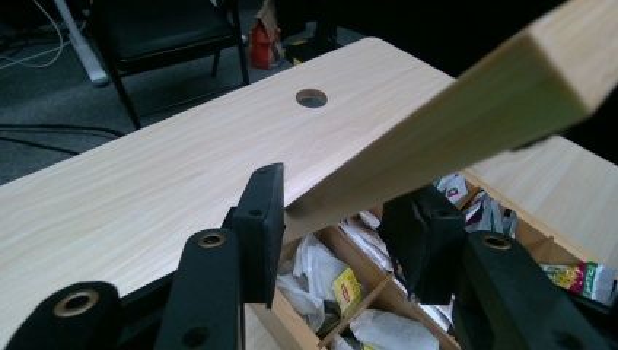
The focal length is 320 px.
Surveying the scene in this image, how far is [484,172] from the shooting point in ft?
1.370

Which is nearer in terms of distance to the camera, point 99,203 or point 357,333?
point 357,333

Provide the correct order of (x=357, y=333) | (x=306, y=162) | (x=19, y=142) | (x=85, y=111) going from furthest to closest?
(x=85, y=111) > (x=19, y=142) > (x=306, y=162) > (x=357, y=333)

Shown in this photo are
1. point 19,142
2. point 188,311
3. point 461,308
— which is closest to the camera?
point 188,311

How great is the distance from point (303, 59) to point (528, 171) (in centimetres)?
138.7

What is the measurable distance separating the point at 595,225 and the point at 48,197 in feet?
2.051

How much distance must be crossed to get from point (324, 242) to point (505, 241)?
8.16 inches

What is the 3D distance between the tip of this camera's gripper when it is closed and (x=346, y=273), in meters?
0.151

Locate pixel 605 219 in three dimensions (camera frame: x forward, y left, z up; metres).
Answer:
(0.381, -0.359, -0.054)

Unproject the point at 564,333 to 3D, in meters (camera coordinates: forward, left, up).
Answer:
(0.048, -0.039, -0.024)

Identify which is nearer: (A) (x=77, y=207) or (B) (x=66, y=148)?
(A) (x=77, y=207)

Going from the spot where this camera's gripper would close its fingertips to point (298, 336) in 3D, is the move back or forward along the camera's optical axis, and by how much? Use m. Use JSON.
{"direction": "forward", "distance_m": 0.091}

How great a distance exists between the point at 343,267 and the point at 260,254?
0.627ft

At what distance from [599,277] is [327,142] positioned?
301 mm

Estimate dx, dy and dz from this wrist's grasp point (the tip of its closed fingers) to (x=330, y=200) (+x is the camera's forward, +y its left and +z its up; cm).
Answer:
(-2.1, 0.3, 0.0)

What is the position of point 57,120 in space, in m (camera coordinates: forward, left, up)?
(1.283, 1.029, 0.224)

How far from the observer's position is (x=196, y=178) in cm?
37.2

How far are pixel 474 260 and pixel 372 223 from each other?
21.7 cm

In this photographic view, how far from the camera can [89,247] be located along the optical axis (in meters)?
0.308

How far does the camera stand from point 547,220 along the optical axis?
1.223ft

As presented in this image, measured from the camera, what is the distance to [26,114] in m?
1.292

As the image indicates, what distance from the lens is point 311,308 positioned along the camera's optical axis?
0.716 feet

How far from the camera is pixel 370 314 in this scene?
236mm

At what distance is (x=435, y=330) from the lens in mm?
216

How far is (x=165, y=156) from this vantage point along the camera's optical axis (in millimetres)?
391

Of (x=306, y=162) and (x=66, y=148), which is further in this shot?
(x=66, y=148)

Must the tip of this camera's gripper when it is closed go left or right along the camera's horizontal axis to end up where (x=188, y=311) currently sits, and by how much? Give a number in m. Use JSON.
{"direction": "left", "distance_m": 0.030}
